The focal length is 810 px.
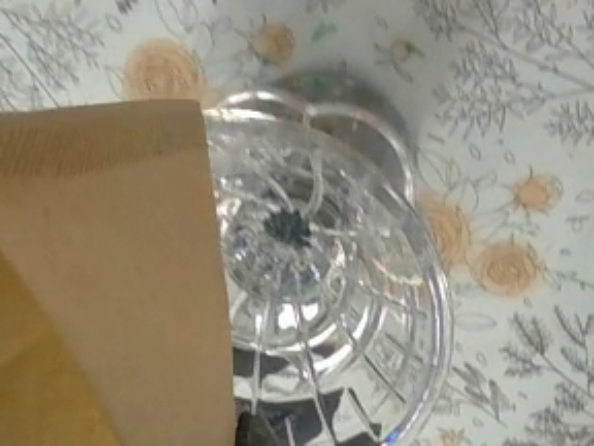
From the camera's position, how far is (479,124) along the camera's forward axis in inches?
15.05

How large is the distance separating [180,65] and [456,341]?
0.631ft

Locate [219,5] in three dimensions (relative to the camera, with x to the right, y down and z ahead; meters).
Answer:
(-0.036, -0.098, 0.384)

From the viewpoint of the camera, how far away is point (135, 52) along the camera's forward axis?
395mm

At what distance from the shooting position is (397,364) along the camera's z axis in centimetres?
40.3

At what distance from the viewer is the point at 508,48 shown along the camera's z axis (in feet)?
1.221

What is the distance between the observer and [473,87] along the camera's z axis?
37.9 cm

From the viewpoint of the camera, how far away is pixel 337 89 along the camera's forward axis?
1.271 ft

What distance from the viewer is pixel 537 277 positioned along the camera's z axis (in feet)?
1.302

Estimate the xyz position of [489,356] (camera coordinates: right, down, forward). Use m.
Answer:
(0.097, 0.068, 0.411)

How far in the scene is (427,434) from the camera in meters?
0.426

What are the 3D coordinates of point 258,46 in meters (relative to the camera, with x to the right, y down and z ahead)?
(-0.018, -0.080, 0.387)

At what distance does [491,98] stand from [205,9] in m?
0.137

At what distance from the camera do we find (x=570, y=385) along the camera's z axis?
16.11 inches
